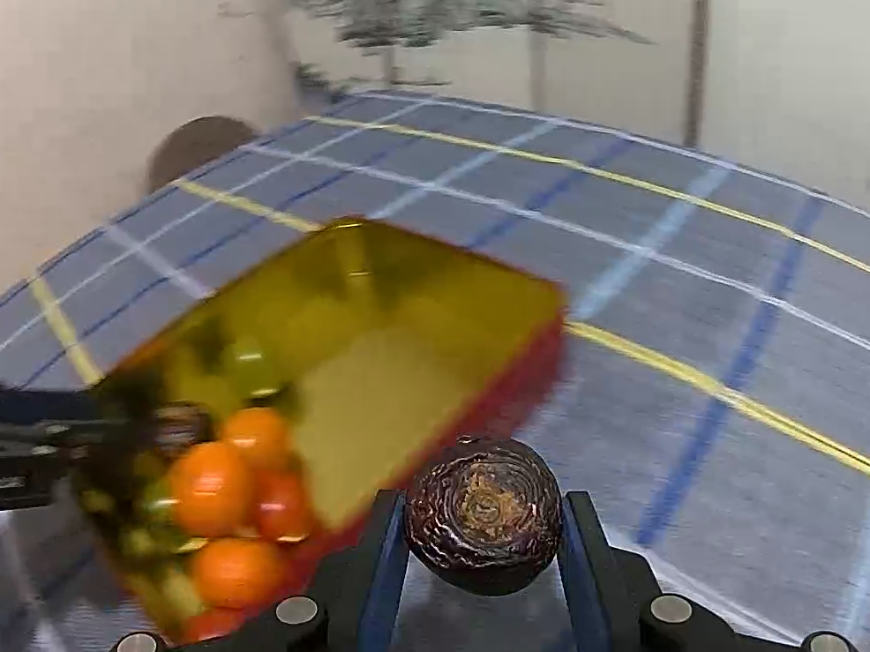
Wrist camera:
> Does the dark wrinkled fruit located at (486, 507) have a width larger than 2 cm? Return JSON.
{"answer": true}
